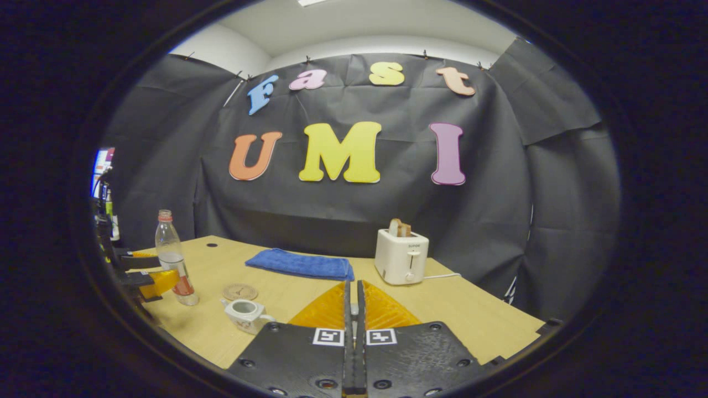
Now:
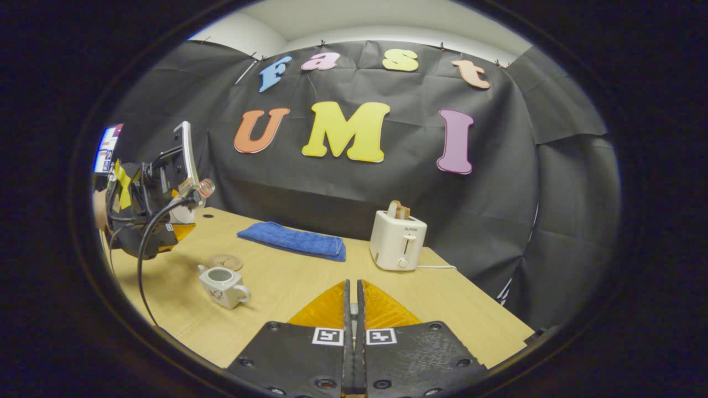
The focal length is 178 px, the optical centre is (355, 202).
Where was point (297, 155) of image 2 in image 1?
[295, 180]
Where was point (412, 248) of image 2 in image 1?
[417, 262]
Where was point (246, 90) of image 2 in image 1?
[236, 113]
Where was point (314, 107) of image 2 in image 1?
[306, 130]
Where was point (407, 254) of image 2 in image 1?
[413, 268]
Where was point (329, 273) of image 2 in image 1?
hidden
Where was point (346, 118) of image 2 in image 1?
[339, 140]
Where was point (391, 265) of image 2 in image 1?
[398, 280]
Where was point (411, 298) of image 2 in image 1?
[423, 309]
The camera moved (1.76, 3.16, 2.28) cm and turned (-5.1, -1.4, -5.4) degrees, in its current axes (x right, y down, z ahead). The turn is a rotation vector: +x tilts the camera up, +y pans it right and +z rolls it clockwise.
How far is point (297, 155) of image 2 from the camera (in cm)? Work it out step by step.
Same point in image 1: (295, 180)
Lens distortion: too large to triangulate
Depth ≈ 74.8 cm
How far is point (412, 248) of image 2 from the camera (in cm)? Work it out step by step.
Same point in image 1: (417, 262)
Lens distortion: too large to triangulate
Depth ≈ 45.4 cm
